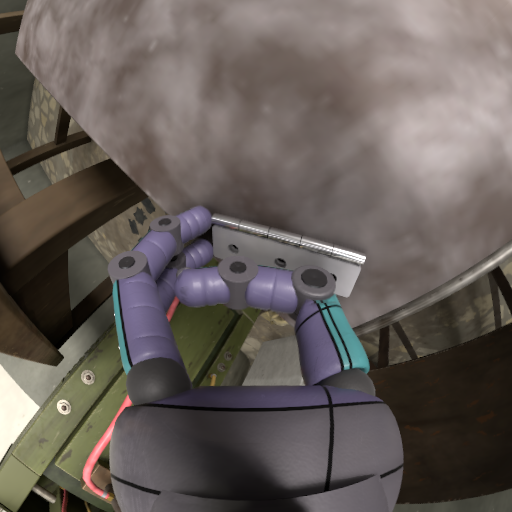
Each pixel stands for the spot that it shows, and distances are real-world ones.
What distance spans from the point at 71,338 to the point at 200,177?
1.665 m

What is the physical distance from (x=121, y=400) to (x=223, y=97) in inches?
23.13

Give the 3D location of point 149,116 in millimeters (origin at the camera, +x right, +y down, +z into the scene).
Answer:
(-41, -54, 75)

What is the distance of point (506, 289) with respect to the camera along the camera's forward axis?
339 mm

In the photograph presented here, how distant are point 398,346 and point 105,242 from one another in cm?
181.9

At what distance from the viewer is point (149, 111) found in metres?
0.074

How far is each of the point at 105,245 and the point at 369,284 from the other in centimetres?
171.5

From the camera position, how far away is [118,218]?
1.178 meters

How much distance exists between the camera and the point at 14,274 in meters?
0.132

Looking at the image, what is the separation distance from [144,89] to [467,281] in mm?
138

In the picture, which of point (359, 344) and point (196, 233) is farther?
point (196, 233)

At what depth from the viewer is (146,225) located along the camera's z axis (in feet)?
3.633

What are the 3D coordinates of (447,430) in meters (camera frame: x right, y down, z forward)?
(0.331, 0.302, 0.235)

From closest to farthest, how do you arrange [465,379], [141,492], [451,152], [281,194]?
[141,492], [451,152], [281,194], [465,379]

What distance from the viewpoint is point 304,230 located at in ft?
0.260

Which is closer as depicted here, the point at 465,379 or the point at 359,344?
the point at 359,344

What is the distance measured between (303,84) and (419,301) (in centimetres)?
8.3

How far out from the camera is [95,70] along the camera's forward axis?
0.068 meters

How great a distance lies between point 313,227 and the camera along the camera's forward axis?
77mm

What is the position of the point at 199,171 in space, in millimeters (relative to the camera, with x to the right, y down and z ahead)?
(-21, -31, 82)

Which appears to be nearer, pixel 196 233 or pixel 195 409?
pixel 195 409

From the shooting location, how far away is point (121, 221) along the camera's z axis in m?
1.181

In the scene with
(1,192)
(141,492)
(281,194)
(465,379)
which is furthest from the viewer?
(465,379)
